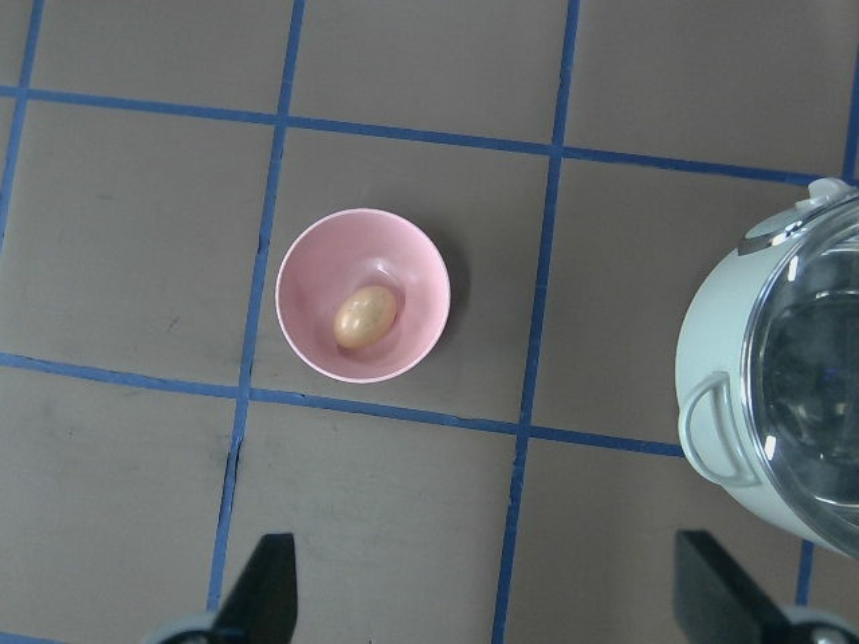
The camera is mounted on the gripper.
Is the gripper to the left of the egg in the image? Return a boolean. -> false
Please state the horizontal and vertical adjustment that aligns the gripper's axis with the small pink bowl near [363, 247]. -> 7.1 centimeters to the left, 8.3 centimeters up
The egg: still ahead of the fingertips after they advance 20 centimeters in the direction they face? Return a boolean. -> true
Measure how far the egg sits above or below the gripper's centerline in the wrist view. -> 2.8 centimeters up
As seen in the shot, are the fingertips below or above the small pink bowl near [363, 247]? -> below
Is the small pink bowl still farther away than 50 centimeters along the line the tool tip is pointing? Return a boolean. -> false
